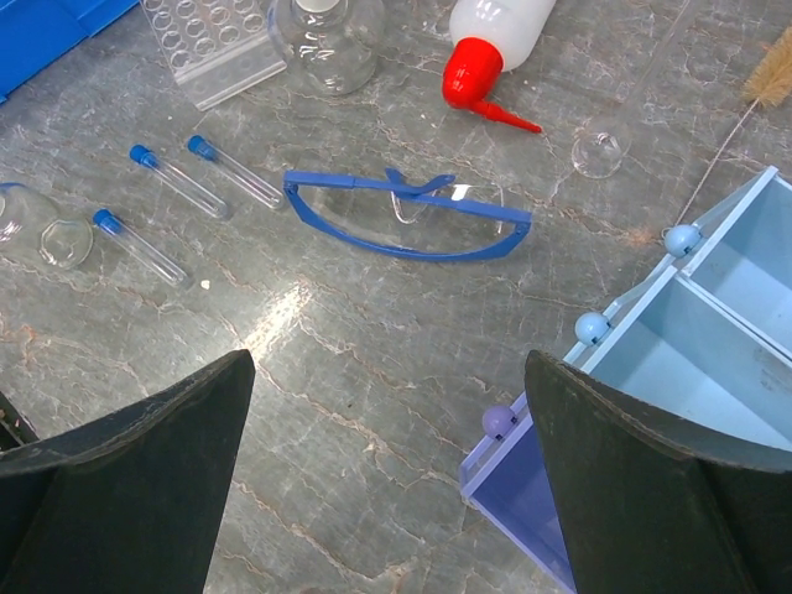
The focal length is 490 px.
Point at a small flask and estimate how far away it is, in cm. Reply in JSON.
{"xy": [326, 37], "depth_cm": 31.0}
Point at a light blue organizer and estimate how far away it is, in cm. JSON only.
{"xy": [694, 340], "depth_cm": 27.0}
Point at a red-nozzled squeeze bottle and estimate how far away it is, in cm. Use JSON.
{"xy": [493, 31], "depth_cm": 30.3}
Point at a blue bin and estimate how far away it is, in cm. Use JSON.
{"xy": [40, 30], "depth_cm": 35.4}
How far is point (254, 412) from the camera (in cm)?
31.2
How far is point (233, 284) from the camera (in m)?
0.332
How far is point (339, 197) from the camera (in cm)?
33.8
